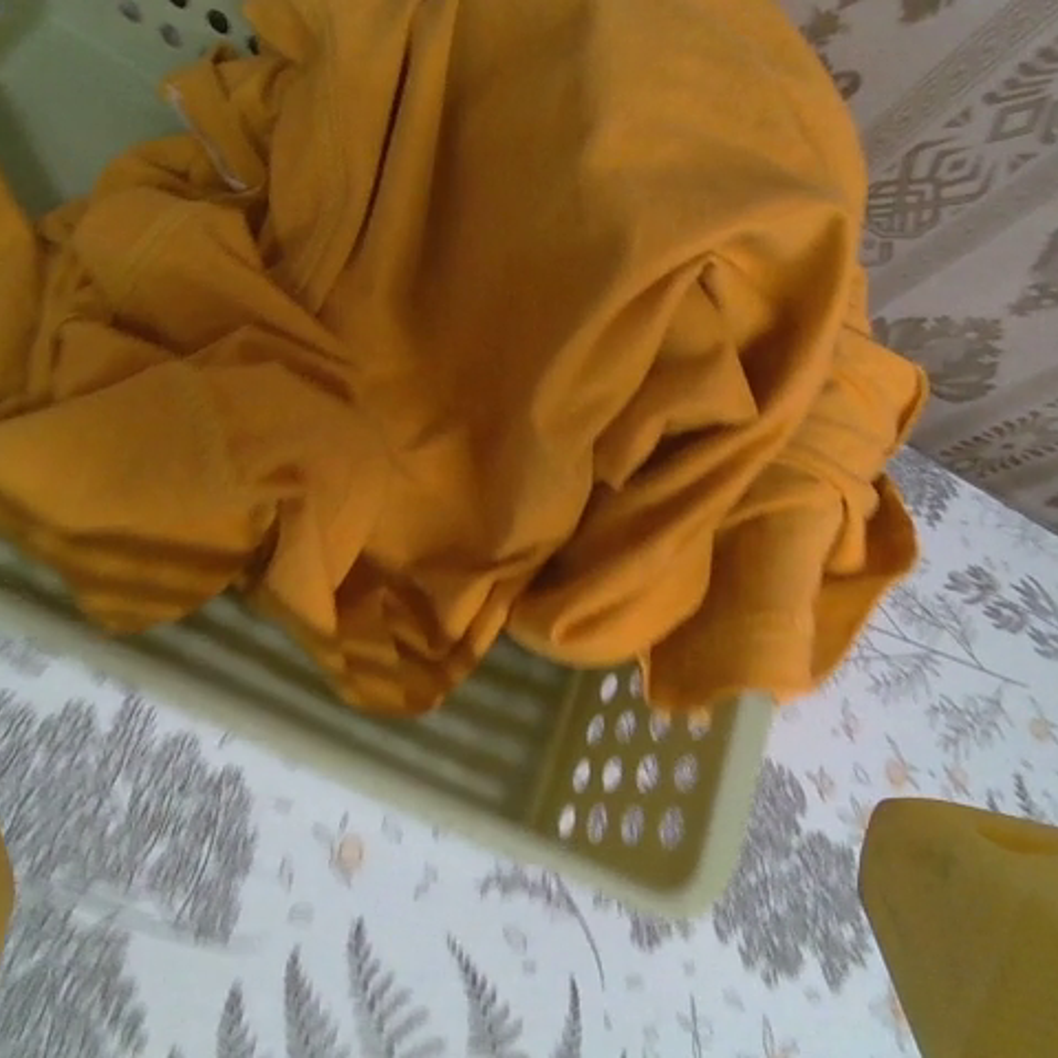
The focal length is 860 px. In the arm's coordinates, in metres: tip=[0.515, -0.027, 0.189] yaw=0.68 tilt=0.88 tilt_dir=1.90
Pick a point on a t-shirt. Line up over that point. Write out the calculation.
T-shirt: pixel (455, 331)
Going straight down, the gripper lands at: (208, 850)
Offset right in the image ≈ 0.046 m
Offset up in the image ≈ 0.133 m
Image right, in the arm's axes = (cos(yaw), sin(yaw)) = (cos(0.68), sin(0.68)) = (0.778, 0.629)
Image up, in the arm's axes = (-sin(yaw), cos(yaw)) = (-0.629, 0.778)
Move = offset right · image right + offset up · image up = 0.046 · (0.778, 0.629) + 0.133 · (-0.629, 0.778) = (-0.048, 0.132) m
Target = tip + move = (0.515, -0.027) + (-0.048, 0.132) = (0.467, 0.105) m
Length of the move = √((-0.048)² + 0.132²) = 0.140 m
Lined up before moving (within 0.02 m)? 0.140 ≥ 0.02, so no
